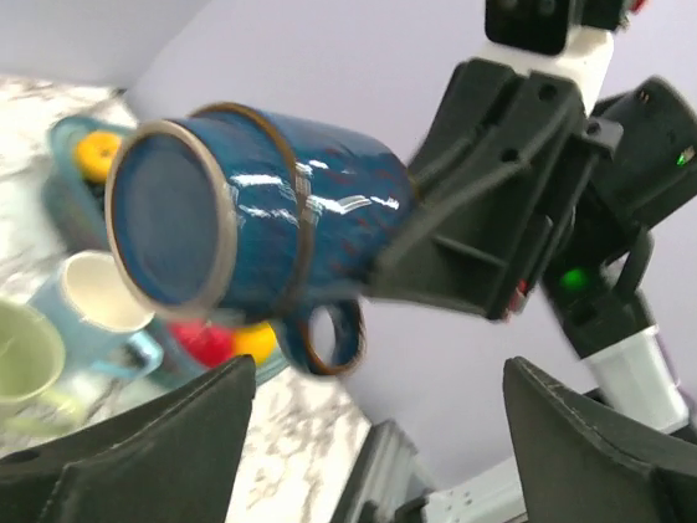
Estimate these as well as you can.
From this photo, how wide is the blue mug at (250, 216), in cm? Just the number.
7.6

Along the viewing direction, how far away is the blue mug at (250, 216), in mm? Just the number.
118

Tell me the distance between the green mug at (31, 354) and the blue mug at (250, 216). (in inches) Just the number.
15.1

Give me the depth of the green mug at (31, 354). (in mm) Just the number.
391

